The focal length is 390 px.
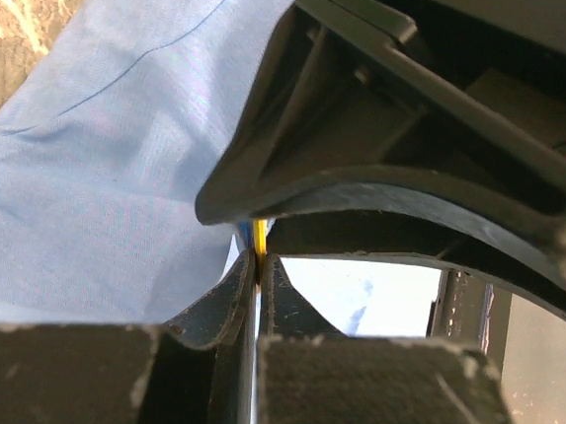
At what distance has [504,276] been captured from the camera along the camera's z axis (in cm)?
9.8

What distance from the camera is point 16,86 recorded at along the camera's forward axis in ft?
0.621

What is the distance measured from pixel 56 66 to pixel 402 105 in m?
0.177

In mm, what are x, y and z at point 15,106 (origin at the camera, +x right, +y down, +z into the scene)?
(-127, -50, 180)

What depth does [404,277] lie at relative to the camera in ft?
1.060

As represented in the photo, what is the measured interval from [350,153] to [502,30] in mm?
40

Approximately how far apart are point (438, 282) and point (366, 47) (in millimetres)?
340

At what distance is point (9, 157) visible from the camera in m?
0.169

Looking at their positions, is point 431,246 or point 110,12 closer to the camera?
point 431,246

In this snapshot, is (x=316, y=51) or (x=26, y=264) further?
(x=26, y=264)

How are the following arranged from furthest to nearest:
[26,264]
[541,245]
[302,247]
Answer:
[26,264], [302,247], [541,245]

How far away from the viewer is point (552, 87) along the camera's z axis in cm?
6.6

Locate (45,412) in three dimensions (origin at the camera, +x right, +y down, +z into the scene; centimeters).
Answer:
(-1.9, 1.6, 3.0)

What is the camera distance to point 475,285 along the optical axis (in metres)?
0.428

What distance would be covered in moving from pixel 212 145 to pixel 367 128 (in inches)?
4.45

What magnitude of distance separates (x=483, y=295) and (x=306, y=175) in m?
0.411

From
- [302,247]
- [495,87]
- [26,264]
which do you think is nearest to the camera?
[495,87]

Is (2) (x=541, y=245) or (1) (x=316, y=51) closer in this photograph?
(2) (x=541, y=245)

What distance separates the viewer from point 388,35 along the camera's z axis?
8.1cm

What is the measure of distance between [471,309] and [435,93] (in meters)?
0.418

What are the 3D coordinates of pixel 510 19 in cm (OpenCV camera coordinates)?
(3.8, -3.2, 6.5)

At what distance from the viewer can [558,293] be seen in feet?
0.297

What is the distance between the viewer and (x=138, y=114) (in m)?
0.182
